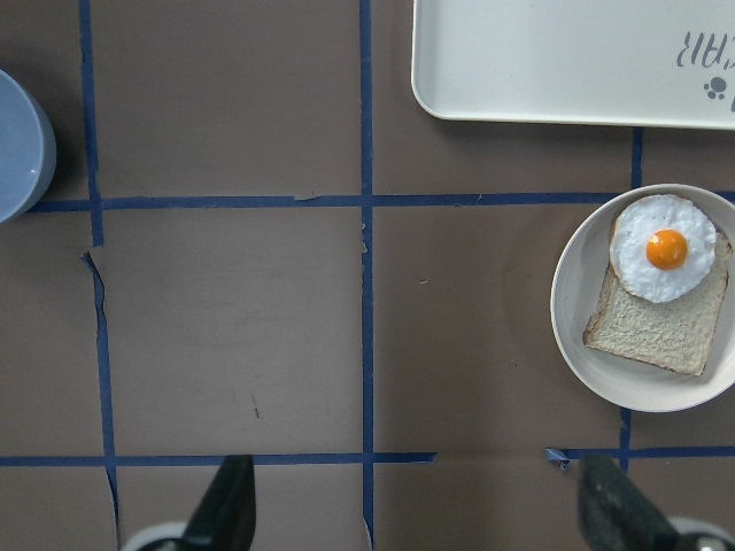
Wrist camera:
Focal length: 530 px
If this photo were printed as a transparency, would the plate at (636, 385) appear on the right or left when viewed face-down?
Left.

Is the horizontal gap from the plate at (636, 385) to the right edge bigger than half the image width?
No.

